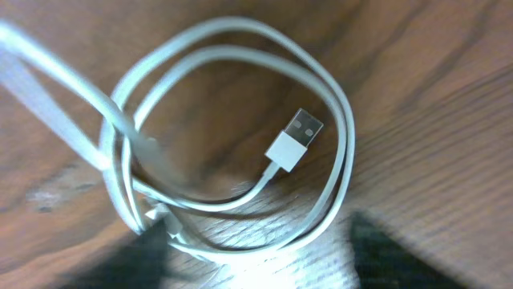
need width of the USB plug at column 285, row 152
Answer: 0.013 m
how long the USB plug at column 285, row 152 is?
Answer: 0.026 m
